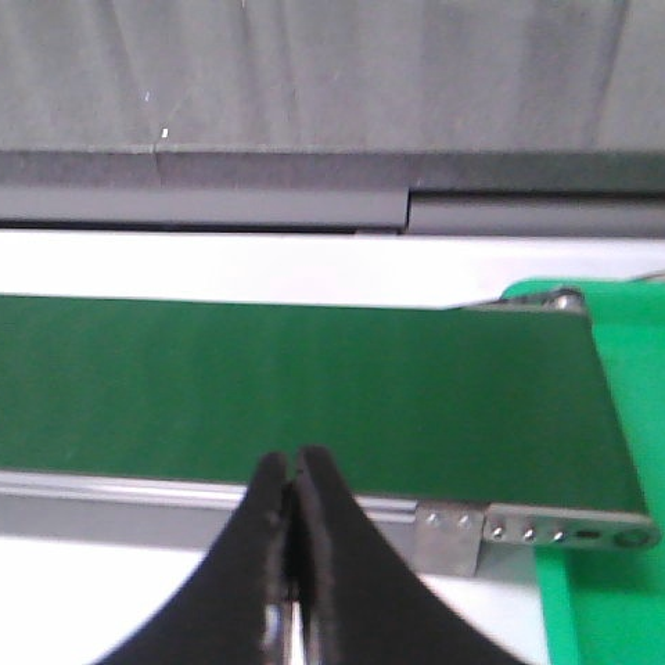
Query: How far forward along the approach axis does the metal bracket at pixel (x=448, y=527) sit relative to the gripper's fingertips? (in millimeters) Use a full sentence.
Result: For the fingertips to be even with the metal bracket at pixel (x=448, y=527), the arm must advance 186 mm.
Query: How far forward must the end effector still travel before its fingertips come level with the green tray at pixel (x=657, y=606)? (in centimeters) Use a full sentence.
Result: Along the tool axis, the green tray at pixel (x=657, y=606) sits beyond the tool tip by 17.8 cm.
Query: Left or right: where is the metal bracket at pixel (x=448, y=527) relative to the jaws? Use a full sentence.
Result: The side of the gripper that the metal bracket at pixel (x=448, y=527) is on is the right.
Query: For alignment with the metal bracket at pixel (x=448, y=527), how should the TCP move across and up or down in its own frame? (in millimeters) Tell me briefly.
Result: Go 78 mm to the right and 149 mm down.
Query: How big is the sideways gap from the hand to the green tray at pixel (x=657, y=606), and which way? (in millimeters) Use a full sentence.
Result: Lining my fingers up with the green tray at pixel (x=657, y=606) takes a sideways move of 188 mm to the right.
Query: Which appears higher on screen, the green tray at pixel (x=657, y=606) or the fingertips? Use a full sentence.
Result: The fingertips are higher in the shot.
